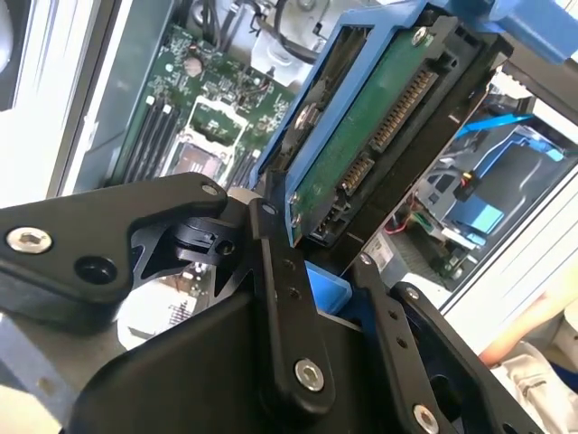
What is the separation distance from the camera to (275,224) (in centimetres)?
11.1

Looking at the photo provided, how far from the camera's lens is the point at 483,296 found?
395 millimetres

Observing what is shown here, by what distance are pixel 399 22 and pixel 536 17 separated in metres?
0.042

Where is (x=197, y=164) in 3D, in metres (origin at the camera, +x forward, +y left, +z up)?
(0.468, 0.118, 0.067)

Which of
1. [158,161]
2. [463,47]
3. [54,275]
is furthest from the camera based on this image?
[158,161]

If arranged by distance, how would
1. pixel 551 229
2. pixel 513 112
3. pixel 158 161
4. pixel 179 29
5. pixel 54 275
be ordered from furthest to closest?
1. pixel 158 161
2. pixel 179 29
3. pixel 551 229
4. pixel 513 112
5. pixel 54 275

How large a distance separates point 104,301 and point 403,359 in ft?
0.218

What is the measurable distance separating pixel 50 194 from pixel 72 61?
128 millimetres

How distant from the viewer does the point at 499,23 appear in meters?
0.087

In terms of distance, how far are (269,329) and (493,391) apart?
6.2 centimetres

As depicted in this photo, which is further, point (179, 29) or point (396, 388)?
point (179, 29)

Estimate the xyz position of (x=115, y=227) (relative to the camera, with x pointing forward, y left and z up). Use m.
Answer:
(0.080, 0.038, -0.003)

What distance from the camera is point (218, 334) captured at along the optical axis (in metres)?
0.076

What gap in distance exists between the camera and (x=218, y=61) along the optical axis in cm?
42.0

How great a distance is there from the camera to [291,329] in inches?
2.98

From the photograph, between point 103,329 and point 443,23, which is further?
point 443,23

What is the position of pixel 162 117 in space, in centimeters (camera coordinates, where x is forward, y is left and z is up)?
(44.0, 15.4, 12.1)

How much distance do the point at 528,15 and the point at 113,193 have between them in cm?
10.8

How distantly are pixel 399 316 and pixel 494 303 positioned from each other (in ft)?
1.216

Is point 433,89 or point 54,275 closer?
point 54,275

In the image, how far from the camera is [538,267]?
1.242ft

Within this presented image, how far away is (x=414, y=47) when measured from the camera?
0.107 m

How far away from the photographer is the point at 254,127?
0.450m
